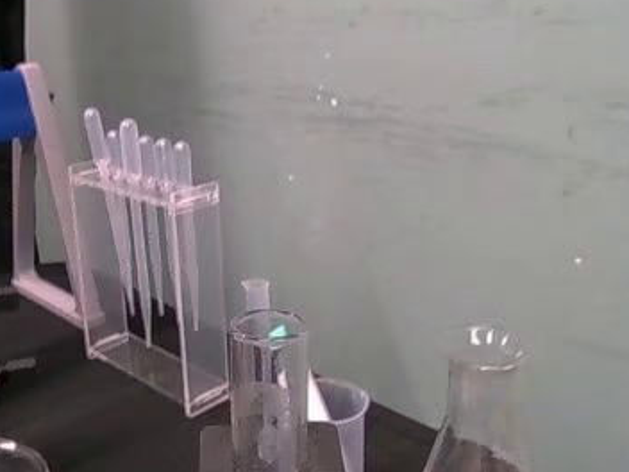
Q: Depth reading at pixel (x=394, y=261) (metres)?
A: I'd estimate 0.888m.
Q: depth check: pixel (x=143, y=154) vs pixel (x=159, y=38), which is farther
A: I'd go with pixel (x=159, y=38).
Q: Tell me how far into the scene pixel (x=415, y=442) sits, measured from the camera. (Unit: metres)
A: Close to 0.545m.
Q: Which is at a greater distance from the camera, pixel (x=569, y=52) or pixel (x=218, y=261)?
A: The more distant is pixel (x=569, y=52).
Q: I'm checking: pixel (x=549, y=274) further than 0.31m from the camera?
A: Yes
